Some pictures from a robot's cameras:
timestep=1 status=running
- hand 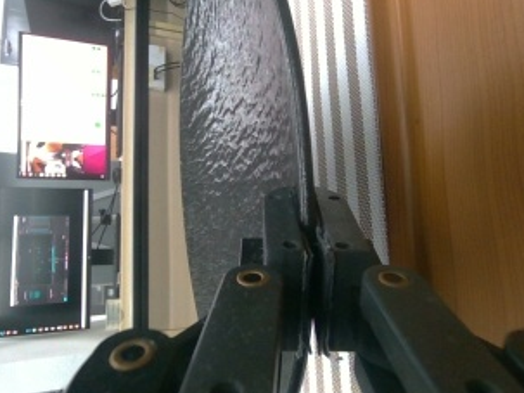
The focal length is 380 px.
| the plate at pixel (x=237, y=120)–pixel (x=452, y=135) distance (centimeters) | 9.5 |
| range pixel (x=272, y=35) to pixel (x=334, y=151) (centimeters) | 13.2 |
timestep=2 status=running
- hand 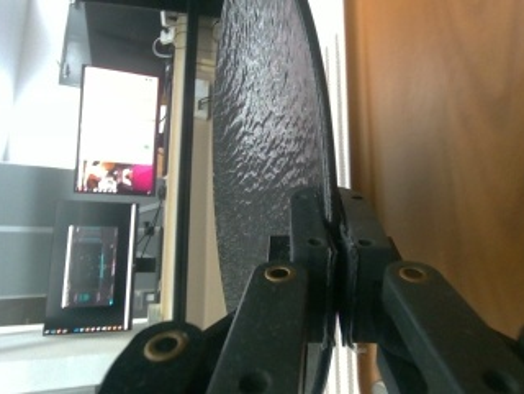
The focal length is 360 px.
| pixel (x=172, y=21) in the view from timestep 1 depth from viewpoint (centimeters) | 147.2 |
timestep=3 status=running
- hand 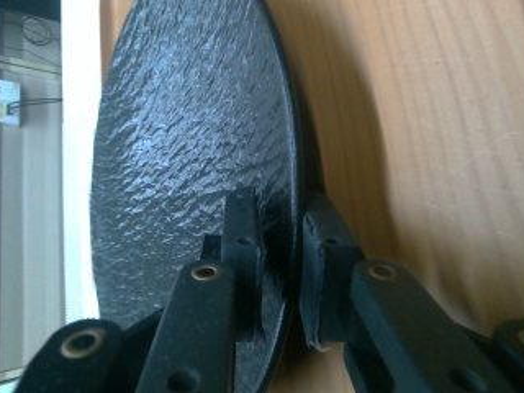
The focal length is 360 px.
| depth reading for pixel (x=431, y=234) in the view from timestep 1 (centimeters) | 17.0 |
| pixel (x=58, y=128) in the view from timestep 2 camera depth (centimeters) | 362.4 |
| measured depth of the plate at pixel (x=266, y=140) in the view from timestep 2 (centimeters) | 17.8 |
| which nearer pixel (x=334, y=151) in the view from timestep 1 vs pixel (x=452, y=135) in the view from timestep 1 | pixel (x=452, y=135) in the view from timestep 1 |
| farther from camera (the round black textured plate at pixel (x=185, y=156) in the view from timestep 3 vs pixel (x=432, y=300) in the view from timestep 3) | round black textured plate at pixel (x=185, y=156) in the view from timestep 3 |
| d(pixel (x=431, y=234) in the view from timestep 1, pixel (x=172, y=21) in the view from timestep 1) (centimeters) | 154.4 |
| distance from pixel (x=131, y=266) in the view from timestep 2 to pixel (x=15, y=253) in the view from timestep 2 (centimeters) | 61.2 |
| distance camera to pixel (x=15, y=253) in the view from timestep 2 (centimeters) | 184.9 |
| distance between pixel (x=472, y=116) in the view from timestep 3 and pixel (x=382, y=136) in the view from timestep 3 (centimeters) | 2.2 |
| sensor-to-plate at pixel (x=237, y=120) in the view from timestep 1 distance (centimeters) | 17.7 |
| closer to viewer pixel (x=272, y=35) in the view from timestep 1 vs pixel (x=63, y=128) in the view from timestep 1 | pixel (x=272, y=35) in the view from timestep 1 |
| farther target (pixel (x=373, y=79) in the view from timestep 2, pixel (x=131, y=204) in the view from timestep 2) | pixel (x=131, y=204) in the view from timestep 2 |
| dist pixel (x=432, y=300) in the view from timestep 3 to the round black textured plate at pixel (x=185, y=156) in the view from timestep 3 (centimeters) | 14.0 |
